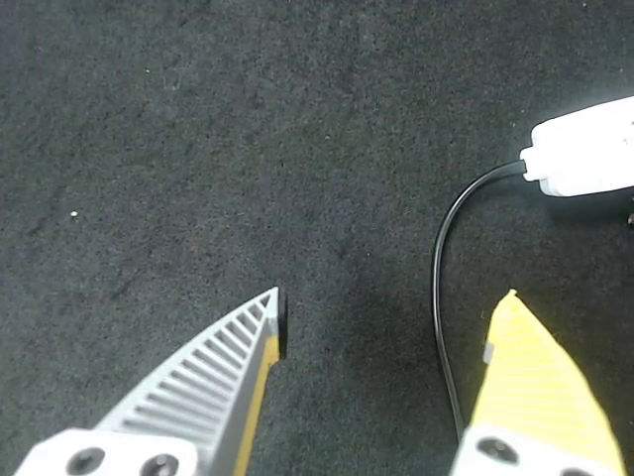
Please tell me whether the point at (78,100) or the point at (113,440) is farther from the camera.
The point at (78,100).
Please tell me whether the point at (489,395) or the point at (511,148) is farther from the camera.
The point at (511,148).
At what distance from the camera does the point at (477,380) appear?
Roughly 0.162 m.
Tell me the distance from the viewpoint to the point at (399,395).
Roughly 0.162 m.
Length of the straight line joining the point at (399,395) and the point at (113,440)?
Roughly 0.112 m.
